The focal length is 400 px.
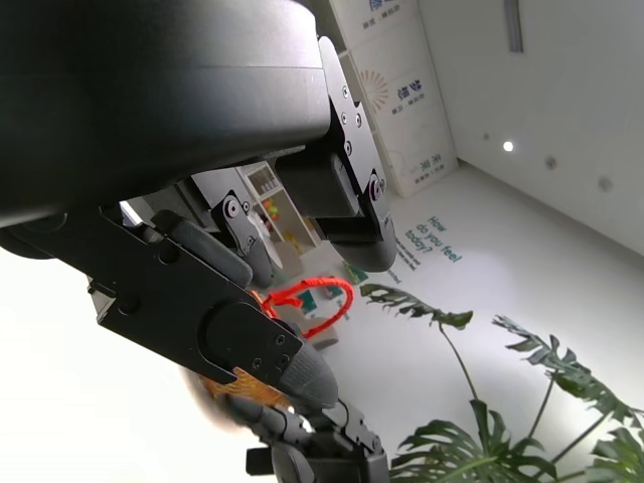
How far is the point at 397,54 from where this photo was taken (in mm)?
3549

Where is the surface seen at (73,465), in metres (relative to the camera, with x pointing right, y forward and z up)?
(-0.171, 0.267, -0.151)

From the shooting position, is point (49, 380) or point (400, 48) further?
point (400, 48)

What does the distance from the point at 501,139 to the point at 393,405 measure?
91.25 inches

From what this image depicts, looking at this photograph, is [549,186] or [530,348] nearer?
[530,348]

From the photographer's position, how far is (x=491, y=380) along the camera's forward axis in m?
2.57

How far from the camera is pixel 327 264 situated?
4.06 metres

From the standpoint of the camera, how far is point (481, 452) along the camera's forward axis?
1474 mm

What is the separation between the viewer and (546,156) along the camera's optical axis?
2.97 m

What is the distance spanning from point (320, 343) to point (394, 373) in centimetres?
65.1

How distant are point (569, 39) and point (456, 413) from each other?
7.617ft

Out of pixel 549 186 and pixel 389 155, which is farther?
pixel 389 155

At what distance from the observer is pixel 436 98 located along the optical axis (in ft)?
12.60

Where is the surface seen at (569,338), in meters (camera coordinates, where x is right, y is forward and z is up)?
(1.547, 2.531, -0.621)

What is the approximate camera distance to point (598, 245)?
2888 mm

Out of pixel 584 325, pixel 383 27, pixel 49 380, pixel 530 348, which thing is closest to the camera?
pixel 49 380

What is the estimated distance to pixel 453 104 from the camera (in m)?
3.71

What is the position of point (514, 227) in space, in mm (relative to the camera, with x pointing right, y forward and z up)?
(1570, 3329, 116)

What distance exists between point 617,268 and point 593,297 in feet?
0.95

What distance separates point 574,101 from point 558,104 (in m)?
0.13

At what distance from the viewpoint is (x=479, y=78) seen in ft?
10.38

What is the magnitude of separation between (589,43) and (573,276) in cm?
151.4

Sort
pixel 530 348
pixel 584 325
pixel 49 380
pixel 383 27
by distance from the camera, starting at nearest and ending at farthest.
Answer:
pixel 49 380, pixel 530 348, pixel 584 325, pixel 383 27
